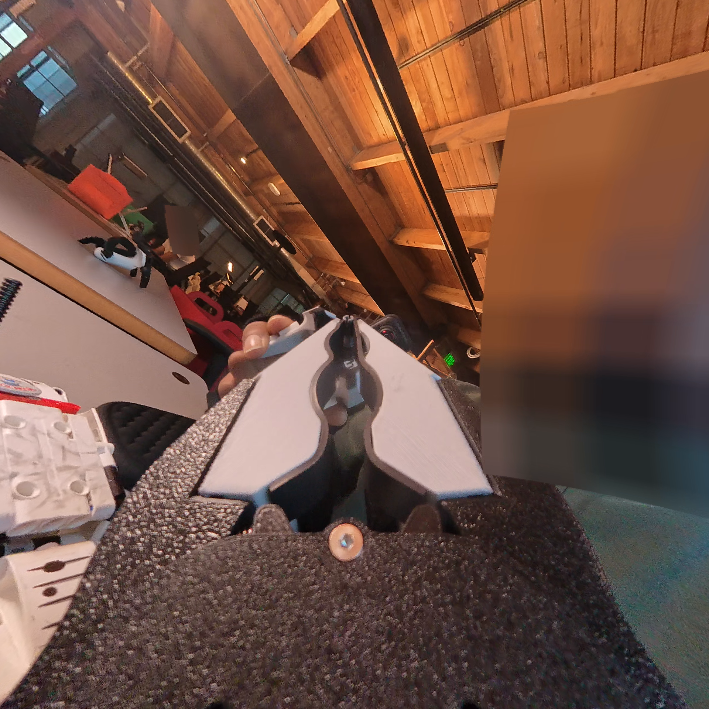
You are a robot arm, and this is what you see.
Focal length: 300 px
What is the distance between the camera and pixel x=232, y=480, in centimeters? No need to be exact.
Maybe 7 cm.
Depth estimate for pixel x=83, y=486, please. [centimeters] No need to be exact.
I'd say 12 cm.
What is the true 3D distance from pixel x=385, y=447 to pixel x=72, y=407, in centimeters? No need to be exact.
17 cm
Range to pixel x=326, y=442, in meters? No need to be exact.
Around 0.08 m.
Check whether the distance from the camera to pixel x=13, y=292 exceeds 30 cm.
No
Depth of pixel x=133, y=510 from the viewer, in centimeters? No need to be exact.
Its depth is about 6 cm.
